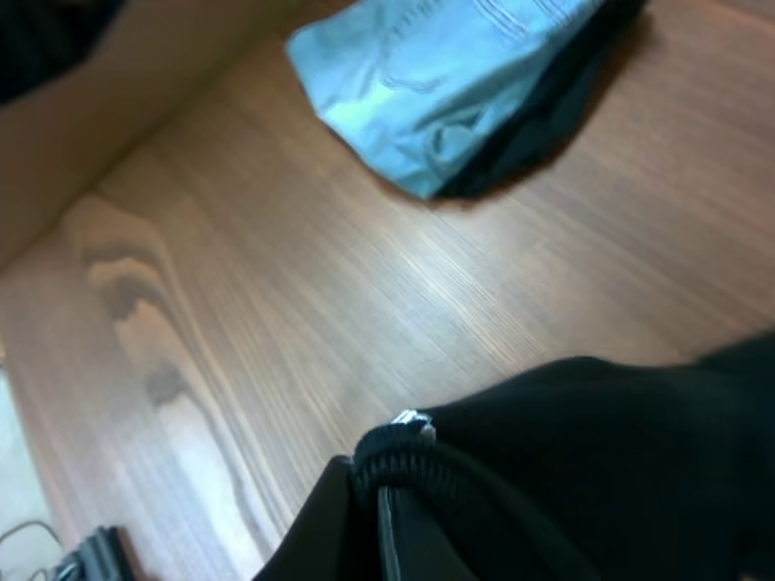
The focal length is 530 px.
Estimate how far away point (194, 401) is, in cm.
49.6
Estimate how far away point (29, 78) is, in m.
0.14
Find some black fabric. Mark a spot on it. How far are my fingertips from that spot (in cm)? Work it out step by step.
Where the fingertips would meet: pixel (362, 480), depth ≈ 9.5 cm
Black fabric: pixel (546, 121), depth ≈ 46.5 cm
Forward = object depth − fingertip depth = 46.5 − 9.5 = 37.0 cm
Right of the fingertips ≈ 16.3 cm
Down from the fingertips ≈ -18.3 cm
Distance = √(forward² + right² + down²) = √(37.0² + 16.3² + (-18.3)²) = 44.4 cm
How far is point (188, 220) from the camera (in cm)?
59.2
